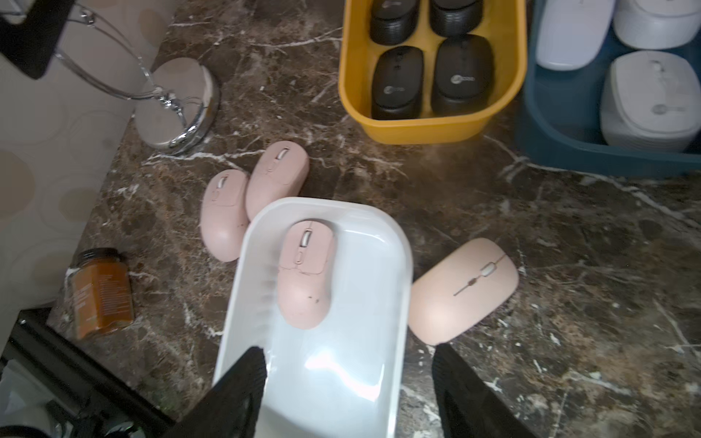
Prompt: how far is the white tray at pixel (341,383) away from the gripper tips
Use cm.
Response: 19.8 cm

